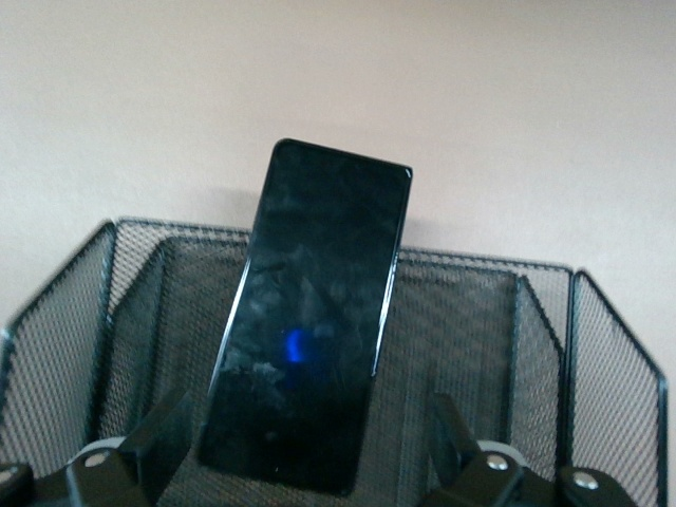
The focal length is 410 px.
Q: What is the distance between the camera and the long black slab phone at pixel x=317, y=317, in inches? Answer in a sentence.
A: From the lens, the long black slab phone at pixel x=317, y=317 is about 6.7 inches away.
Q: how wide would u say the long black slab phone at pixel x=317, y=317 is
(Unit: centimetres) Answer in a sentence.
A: To fit around the long black slab phone at pixel x=317, y=317, the fingers should spread 6.2 centimetres.
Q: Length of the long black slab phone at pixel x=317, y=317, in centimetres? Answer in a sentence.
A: A ruler laid along the long black slab phone at pixel x=317, y=317 would read about 14.1 centimetres.
